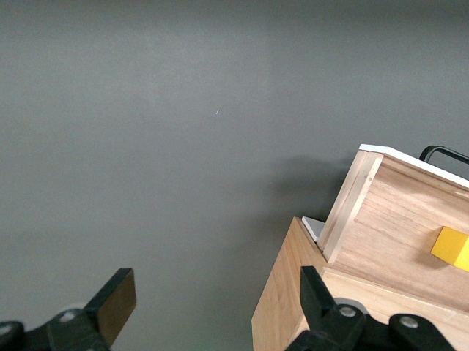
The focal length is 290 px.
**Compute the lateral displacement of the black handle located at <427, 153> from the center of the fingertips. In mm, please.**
Centering the tool tip on the black handle located at <427, 153> calls for a sideways translation of 285 mm right.

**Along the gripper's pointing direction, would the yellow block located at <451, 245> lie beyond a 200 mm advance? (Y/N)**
Y.

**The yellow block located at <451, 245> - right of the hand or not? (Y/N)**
Y.

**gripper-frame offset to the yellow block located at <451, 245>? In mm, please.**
The hand-frame displacement from the fingertips to the yellow block located at <451, 245> is 338 mm right, 63 mm down and 261 mm forward.

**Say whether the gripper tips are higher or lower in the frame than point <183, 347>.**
In the frame, the gripper tips appear higher than point <183, 347>.

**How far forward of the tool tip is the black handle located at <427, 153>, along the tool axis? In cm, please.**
Looking down the gripper's axis, the fingertips are behind the black handle located at <427, 153> by 25.0 cm.

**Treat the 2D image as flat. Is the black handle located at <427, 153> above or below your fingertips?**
In the 2D image, the black handle located at <427, 153> is above the fingertips.

